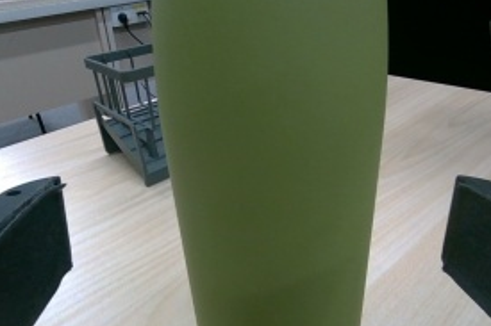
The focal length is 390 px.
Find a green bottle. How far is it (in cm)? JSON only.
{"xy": [270, 13], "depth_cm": 8.4}
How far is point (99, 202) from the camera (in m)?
0.332
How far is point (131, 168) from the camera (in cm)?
38.3
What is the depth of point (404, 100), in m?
0.483
